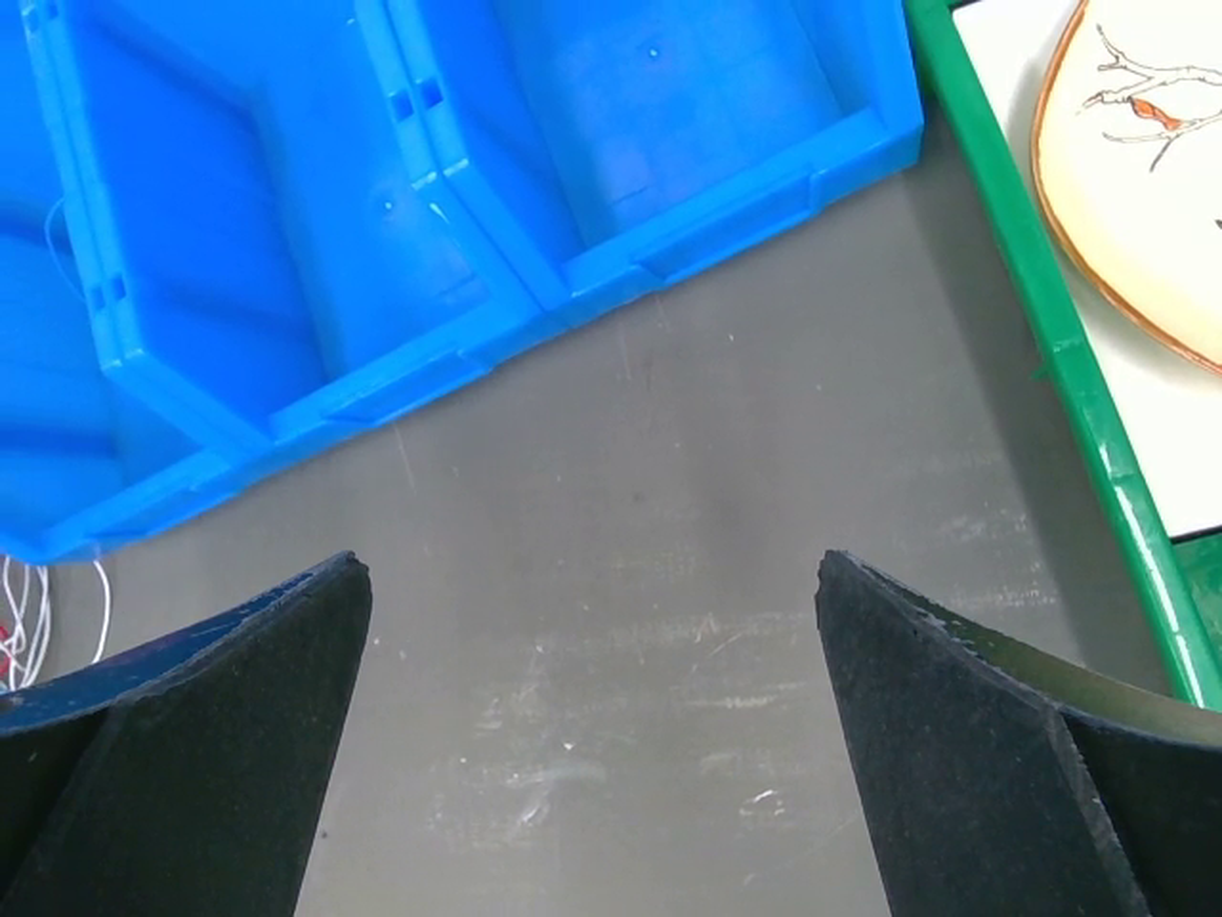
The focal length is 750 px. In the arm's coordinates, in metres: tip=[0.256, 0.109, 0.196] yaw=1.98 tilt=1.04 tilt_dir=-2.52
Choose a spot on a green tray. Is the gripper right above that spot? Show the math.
Green tray: at (1177, 577)
Spot straight below the gripper: (744, 564)
Error right in the image: about 0.139 m
Error up in the image: about -0.004 m
Image right, in the arm's axes = (cos(yaw), sin(yaw)) = (cos(1.98), sin(1.98)) = (-0.398, 0.917)
Image up, in the arm's axes = (-sin(yaw), cos(yaw)) = (-0.917, -0.398)
Move = error right * image right + error up * image up = 0.139 * (-0.398, 0.917) + (-0.004) * (-0.917, -0.398) = (-0.052, 0.129) m
New position = tip + move = (0.256, 0.109) + (-0.052, 0.129) = (0.204, 0.238) m
Distance to move = sqrt((-0.052)^2 + 0.129^2) = 0.139 m
Lined up (within 0.02 m)? 0.139 >= 0.02, so no
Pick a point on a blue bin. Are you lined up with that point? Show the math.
Blue bin: at (631, 142)
Spot straight below the gripper: (744, 564)
Error right in the image: about -0.045 m
Error up in the image: about 0.193 m
Image right, in the arm's axes = (cos(yaw), sin(yaw)) = (cos(1.98), sin(1.98)) = (-0.398, 0.917)
Image up, in the arm's axes = (-sin(yaw), cos(yaw)) = (-0.917, -0.398)
Move = error right * image right + error up * image up = -0.045 * (-0.398, 0.917) + 0.193 * (-0.917, -0.398) = (-0.159, -0.118) m
New position = tip + move = (0.256, 0.109) + (-0.159, -0.118) = (0.097, -0.009) m
Distance to move = sqrt((-0.159)^2 + (-0.118)^2) = 0.198 m
Lined up (within 0.02 m)? 0.198 >= 0.02, so no
